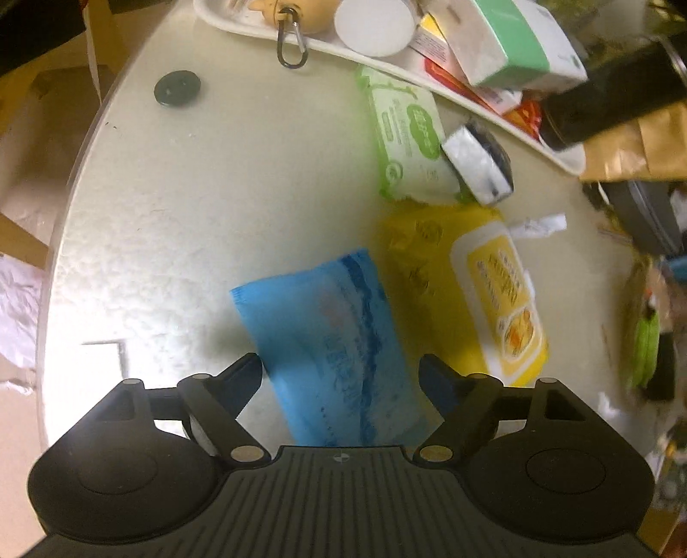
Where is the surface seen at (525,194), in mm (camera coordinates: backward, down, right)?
(-248, -84, 170)

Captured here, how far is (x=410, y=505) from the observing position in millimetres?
46

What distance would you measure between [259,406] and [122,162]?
16.2cm

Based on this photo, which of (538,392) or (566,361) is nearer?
(538,392)

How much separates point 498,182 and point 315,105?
12.6cm

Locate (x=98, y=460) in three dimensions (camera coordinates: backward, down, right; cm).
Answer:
(-4.7, 3.8, -5.3)

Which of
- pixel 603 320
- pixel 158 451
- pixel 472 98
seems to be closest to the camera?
pixel 158 451

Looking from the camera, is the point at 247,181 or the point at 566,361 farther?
the point at 566,361

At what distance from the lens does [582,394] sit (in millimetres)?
268

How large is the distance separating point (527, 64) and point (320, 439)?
27.8 cm

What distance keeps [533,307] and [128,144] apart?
277 millimetres

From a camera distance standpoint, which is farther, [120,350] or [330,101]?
[330,101]

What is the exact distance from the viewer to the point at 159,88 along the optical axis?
148 mm

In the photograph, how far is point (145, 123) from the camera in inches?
5.85

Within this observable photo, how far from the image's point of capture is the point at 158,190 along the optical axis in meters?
0.151

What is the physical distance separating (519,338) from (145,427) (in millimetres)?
197

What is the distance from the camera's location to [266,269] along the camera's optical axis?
0.553ft

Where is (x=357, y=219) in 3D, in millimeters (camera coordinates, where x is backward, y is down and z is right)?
(-188, -40, 11)

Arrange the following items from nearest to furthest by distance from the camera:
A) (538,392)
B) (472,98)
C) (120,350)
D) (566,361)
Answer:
(538,392), (120,350), (472,98), (566,361)

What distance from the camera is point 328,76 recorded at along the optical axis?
0.188m

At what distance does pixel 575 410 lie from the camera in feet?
0.215

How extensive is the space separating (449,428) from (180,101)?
0.695 ft

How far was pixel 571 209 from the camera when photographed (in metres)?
0.280
